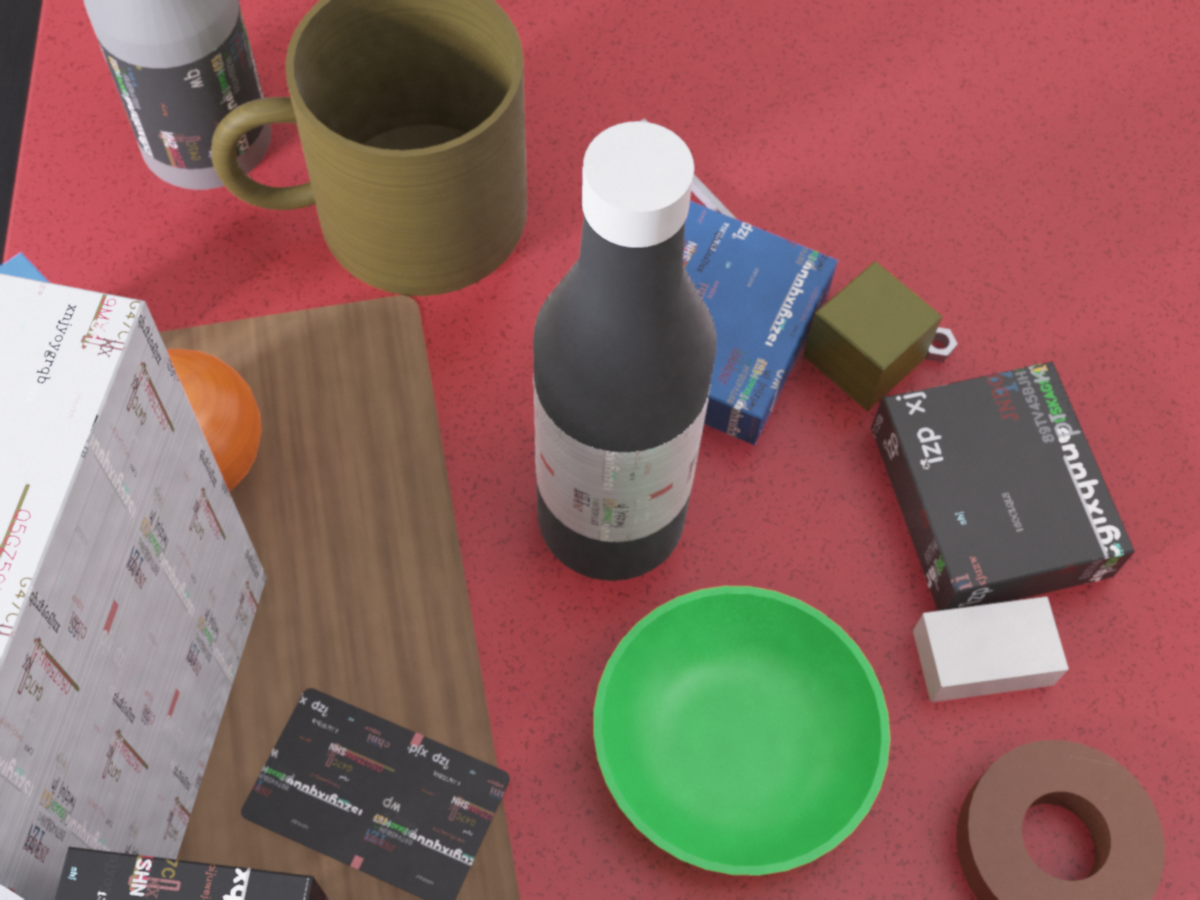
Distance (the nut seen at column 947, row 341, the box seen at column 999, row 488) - 8.4 cm
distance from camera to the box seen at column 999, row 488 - 61.4 cm
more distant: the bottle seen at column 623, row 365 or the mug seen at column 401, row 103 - The mug
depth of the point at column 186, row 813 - 57.1 cm
